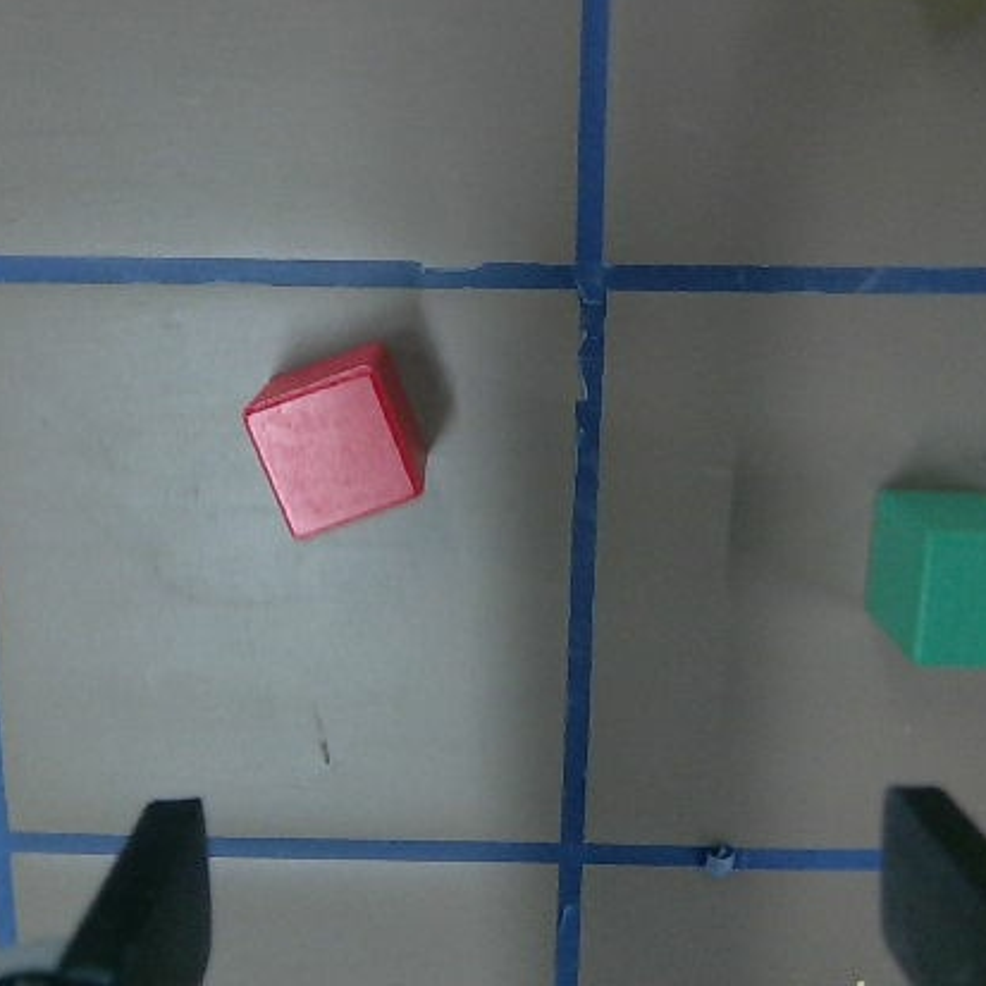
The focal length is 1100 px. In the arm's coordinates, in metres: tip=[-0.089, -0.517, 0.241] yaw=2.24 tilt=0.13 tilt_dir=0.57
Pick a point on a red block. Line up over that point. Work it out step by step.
Red block: at (335, 435)
Where the gripper would land: (492, 403)
Gap right in the image ≈ -0.055 m
Gap up in the image ≈ -0.001 m
Image right, in the arm's axes = (cos(yaw), sin(yaw)) = (cos(2.24), sin(2.24)) = (-0.620, 0.784)
Image up, in the arm's axes = (-sin(yaw), cos(yaw)) = (-0.784, -0.620)
Move = gap right × image right + gap up × image up = -0.055 × (-0.620, 0.784) + (-0.001) × (-0.784, -0.620) = (0.035, -0.042) m
Goal = tip + move = (-0.089, -0.517) + (0.035, -0.042) = (-0.054, -0.559) m
Distance to move = √(0.035² + (-0.042)²) = 0.055 m
Lined up before the move (within 0.02 m)? 0.055 ≥ 0.02, so no
